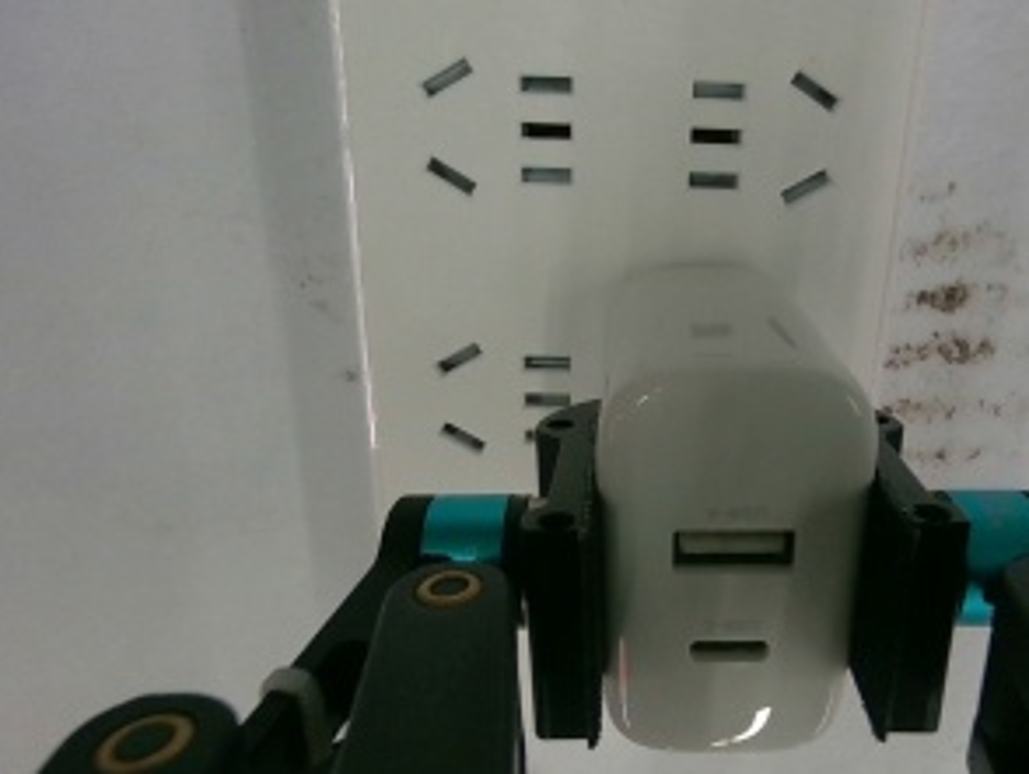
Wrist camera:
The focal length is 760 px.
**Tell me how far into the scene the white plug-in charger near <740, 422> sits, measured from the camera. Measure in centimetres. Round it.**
about 8 centimetres

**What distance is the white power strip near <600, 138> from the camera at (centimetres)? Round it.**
about 11 centimetres

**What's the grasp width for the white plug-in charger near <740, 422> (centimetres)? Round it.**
about 3 centimetres

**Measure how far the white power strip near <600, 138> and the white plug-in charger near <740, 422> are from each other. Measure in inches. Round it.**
about 2 inches

